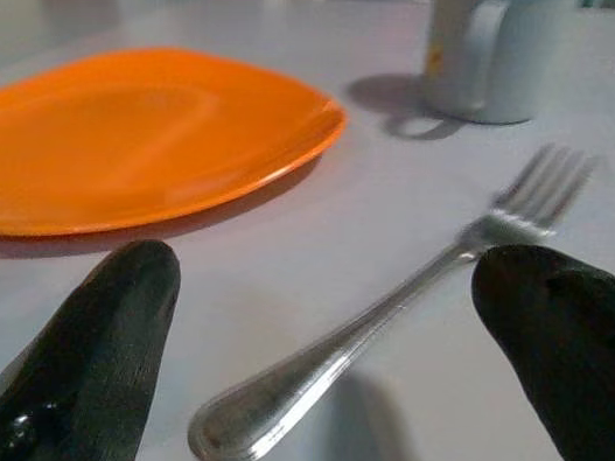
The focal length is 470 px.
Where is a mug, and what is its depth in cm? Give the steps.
Pixel: (502, 13)
Endpoints: (432, 25), (556, 45)
Size in the image = sqrt((556 - 432)^2 + (45 - 25)^2) = 126 px
True size: about 6.4 cm
Distance from the camera = focal length * true size / size in the image = 470 * 6.4 / 126 = 23.9 cm
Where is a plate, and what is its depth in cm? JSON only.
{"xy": [166, 148], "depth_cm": 23.8}
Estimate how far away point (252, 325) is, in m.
0.14
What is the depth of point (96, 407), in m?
0.06
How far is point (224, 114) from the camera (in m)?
0.27
